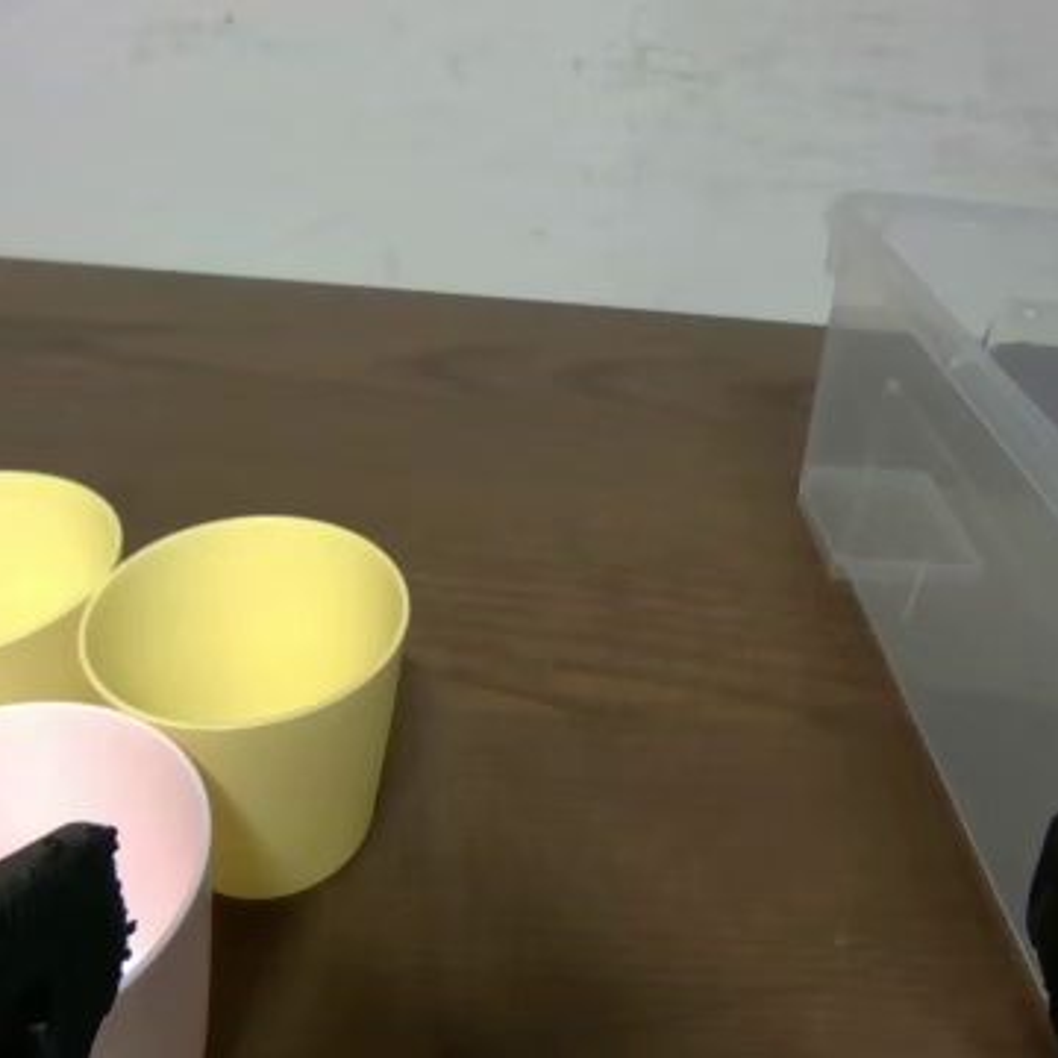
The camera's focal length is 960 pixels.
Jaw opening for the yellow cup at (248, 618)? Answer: 2.5 inches
